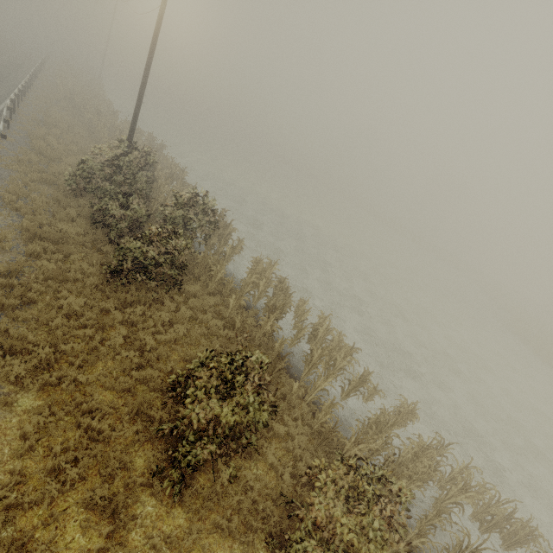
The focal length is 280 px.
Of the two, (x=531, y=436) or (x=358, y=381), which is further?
(x=531, y=436)

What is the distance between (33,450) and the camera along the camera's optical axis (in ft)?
18.9

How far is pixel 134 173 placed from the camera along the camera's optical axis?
46.9ft

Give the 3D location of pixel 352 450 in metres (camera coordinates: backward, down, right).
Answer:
(-7.95, 5.00, 2.20)

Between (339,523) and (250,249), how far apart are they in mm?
16136

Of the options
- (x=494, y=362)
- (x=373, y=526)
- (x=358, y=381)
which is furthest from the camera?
(x=494, y=362)

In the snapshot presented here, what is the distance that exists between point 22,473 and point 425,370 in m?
18.1

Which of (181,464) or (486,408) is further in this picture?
(486,408)

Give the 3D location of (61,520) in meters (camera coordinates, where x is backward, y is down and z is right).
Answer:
(-5.19, 4.58, -4.03)

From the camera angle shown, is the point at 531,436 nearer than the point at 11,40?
Yes

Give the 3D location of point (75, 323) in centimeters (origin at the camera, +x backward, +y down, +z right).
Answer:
(-831, 142, -604)

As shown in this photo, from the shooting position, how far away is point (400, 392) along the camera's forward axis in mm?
13688

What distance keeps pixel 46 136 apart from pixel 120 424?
66.8 feet

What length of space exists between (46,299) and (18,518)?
5.94m

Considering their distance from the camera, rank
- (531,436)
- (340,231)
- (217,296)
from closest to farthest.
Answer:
(217,296) → (531,436) → (340,231)

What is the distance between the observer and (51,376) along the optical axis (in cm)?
697

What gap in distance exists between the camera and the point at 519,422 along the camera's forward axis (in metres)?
16.8

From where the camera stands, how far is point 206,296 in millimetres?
12016

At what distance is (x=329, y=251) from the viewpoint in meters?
28.0

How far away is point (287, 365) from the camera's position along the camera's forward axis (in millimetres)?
11391

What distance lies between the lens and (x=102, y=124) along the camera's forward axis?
75.8ft
